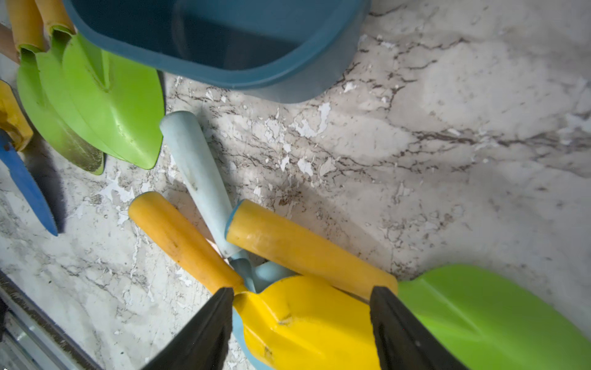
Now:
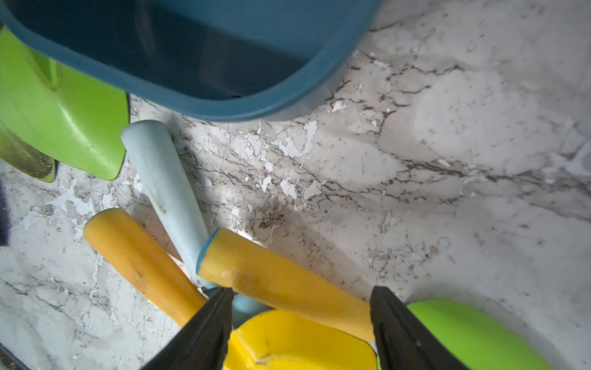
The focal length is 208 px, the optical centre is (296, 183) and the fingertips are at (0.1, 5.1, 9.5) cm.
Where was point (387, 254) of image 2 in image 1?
[401, 224]
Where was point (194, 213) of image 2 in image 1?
[221, 191]
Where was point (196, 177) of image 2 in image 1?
[222, 161]
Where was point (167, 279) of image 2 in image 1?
[198, 250]
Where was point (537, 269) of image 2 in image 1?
[559, 232]
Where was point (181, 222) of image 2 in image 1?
[210, 198]
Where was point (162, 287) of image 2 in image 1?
[194, 256]
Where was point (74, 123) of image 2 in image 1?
[120, 120]
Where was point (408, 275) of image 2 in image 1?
[423, 244]
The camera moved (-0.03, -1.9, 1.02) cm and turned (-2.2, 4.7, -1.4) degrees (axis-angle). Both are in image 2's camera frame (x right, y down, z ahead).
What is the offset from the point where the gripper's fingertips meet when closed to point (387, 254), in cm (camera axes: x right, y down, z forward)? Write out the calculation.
Match in image 1: (401, 224)
Lens distortion: small
Corrected for the turn = (401, 224) rotated by (2.2, -4.7, 1.4) degrees = (379, 217)
Disparity in y = 217 - 254 = -37 px
Pixels from centre = 217 - 183 = 34 px
Depth = (focal length * move down - pixels from centre * move ahead) / disparity = (208 * (-1.9) - 34 * 1.02) / (-37) = (-395.2 - 34.68) / (-37) = -429.88 / (-37) = 11.6 cm
Right of the camera ~ 5.1 cm
Down from the camera ~ 3.7 cm
From the fingertips = (right, down, depth) - fingertips = (5.1, 3.7, 11.6) - (0.1, 5.1, 9.5) = (5.0, -1.4, 2.1) cm
Between the fingers? no
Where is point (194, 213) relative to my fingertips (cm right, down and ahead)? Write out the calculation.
Match in image 1: (221, 191)
Lens distortion: small
Corrected for the turn = (221, 191) rotated by (2.2, -4.7, 1.4) degrees = (201, 181)
Disparity in y = 181 - 213 = -32 px
Pixels from centre = 181 - 183 = -2 px
Depth = (focal length * move down - pixels from centre * move ahead) / disparity = (208 * (-1.9) - (-2) * 1.02) / (-32) = (-395.2 - (-2.04)) / (-32) = -393.16 / (-32) = 12.3 cm
Right of the camera ~ -6.0 cm
Down from the camera ~ 1.6 cm
From the fingertips = (right, down, depth) - fingertips = (-6.0, 1.6, 12.3) - (0.1, 5.1, 9.5) = (-6.1, -3.5, 2.8) cm
Between the fingers? no
